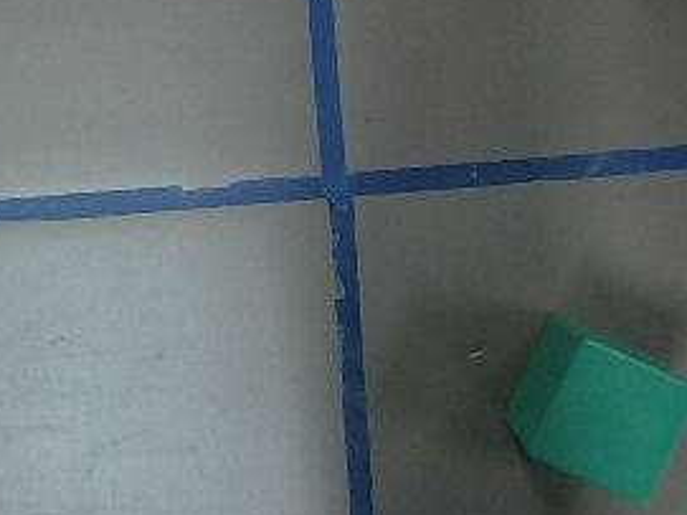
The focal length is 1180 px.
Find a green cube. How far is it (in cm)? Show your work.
Location: (594, 409)
Edge pixels: (525, 375), (675, 450)
Apparent size = √((675 − 525)² + (450 − 375)²) = 168 px
True size ≈ 6.1 cm
Depth = focal length × true size / apparent size = 1180 × 6.1 / 168 = 42.8 cm
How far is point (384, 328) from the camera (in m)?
0.484
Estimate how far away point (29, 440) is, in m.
0.491
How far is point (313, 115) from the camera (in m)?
0.475
